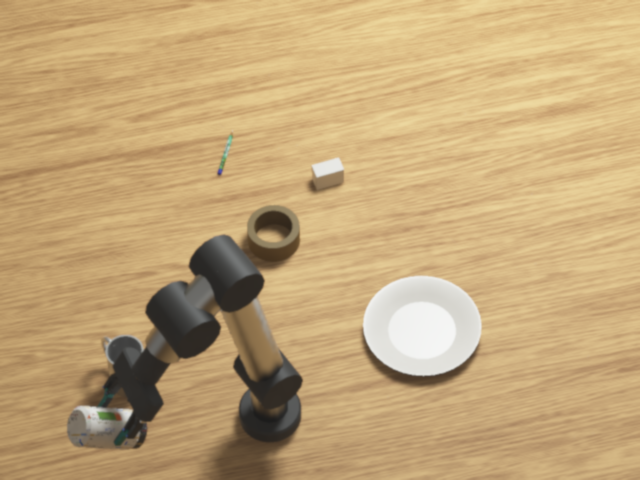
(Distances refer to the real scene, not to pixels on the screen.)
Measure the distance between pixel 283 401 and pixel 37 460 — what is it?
479 millimetres

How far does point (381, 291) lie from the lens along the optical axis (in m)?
4.32

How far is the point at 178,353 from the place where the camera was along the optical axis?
145.23 inches

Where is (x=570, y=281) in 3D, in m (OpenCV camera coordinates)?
(0.490, 0.081, 4.352)

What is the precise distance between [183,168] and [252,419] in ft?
2.06

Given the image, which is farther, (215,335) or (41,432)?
(41,432)

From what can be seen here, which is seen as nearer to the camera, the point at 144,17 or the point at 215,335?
the point at 215,335

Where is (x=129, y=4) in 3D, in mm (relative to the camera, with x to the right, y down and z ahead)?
(-408, -505, 4773)

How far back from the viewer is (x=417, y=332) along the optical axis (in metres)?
4.28

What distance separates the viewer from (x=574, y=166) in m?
4.51

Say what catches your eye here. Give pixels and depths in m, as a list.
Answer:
- jar (101, 428): 3.800 m
- plate (422, 325): 4.293 m

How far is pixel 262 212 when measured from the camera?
4.40 meters

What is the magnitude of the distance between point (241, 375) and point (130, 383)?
322mm

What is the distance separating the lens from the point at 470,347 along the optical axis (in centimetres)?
424.5

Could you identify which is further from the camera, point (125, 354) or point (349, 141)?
point (349, 141)

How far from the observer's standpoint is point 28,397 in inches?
166.03

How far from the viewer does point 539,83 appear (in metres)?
4.63

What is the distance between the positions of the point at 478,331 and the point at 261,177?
1.879 ft
